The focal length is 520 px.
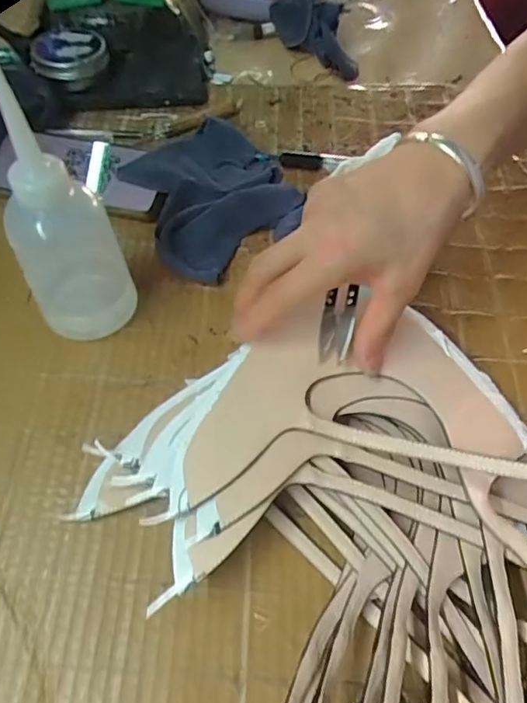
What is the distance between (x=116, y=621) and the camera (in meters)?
0.271

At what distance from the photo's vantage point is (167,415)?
324 mm

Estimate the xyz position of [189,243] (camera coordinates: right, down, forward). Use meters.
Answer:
(-0.055, -0.081, 0.397)

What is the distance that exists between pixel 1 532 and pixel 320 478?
0.182 metres

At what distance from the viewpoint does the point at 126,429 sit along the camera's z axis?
33.3 centimetres

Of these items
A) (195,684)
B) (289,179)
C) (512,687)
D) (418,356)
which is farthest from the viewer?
(289,179)

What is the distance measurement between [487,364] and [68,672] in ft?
1.030

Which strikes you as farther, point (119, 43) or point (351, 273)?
point (119, 43)

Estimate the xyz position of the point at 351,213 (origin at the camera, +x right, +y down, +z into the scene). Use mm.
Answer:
(47, -73, 279)

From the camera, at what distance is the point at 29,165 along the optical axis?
0.275 meters

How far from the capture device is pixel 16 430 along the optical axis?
0.325 meters

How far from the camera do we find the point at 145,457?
305mm

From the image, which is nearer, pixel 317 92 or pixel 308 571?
pixel 308 571

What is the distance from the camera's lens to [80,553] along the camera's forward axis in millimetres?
288

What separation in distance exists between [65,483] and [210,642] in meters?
0.123

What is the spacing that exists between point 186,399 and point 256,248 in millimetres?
146

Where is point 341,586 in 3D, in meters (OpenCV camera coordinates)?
(0.042, 0.125, 0.276)

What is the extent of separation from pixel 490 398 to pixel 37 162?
11.54 inches

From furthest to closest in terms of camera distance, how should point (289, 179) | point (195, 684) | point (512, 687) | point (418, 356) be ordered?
point (289, 179), point (418, 356), point (195, 684), point (512, 687)

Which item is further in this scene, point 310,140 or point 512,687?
point 310,140

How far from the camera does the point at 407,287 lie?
0.961ft

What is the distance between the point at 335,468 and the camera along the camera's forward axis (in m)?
0.291

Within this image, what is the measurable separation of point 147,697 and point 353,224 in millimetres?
260
